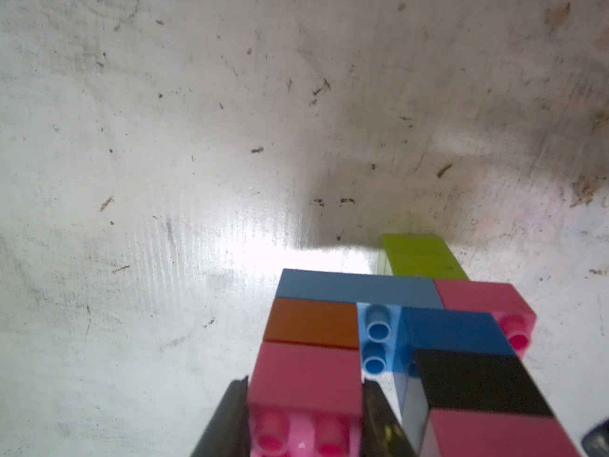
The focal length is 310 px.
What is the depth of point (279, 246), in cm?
17.1
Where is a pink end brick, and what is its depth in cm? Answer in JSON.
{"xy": [304, 397], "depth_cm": 8.5}
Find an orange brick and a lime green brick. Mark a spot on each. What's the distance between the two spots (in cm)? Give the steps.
Orange brick: at (310, 322), depth ≈ 11.0 cm
Lime green brick: at (419, 256), depth ≈ 15.1 cm
Gap in the image plane ≈ 5.6 cm
Depth gap = 15.1 − 11.0 = 4.1 cm
Straight-line distance = √(gap in the image plane² + depth gap²) = √(5.6² + 4.1²) = 6.9 cm
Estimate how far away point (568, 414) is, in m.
0.215
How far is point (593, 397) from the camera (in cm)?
20.8
